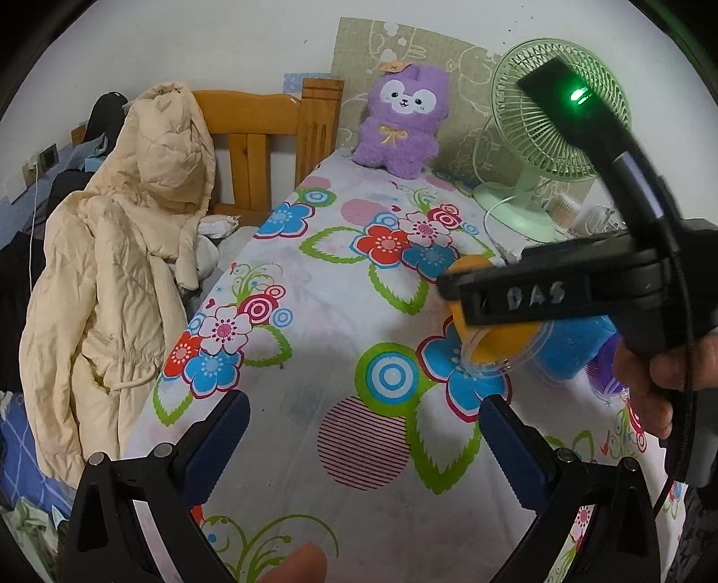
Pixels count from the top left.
- Where along the depth axis is the point at (466, 524), counting from the camera? No need to be exact.
- 12 cm
- For the point at (578, 449) and the point at (309, 135), which is farther from the camera?
- the point at (309, 135)
- Find the depth of the point at (426, 440). No need to be exact.
- 16 cm
- I want the one farther from the camera, the point at (366, 348) or the point at (215, 375).
- the point at (366, 348)
- Guess how far the point at (298, 510) is from the lens. No need to be exact.
- 12 cm
